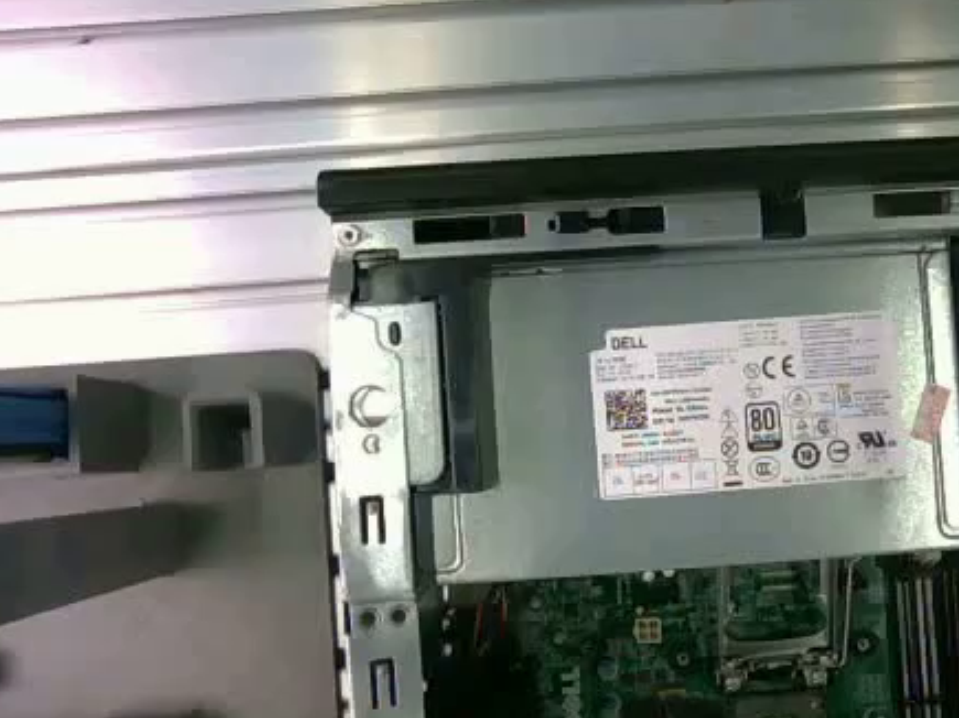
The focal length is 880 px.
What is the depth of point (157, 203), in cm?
37.6
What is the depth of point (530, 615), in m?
0.358
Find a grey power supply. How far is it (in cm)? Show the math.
Location: (715, 417)
Endpoints: (672, 259), (695, 567)
Apparent span = √((695 − 672)² + (567 − 259)²) = 309 px
Physical span ≈ 7.7 cm
Distance from the camera = focal length × physical span / apparent span = 880 × 7.7 / 309 = 21.9 cm
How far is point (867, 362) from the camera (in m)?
0.221
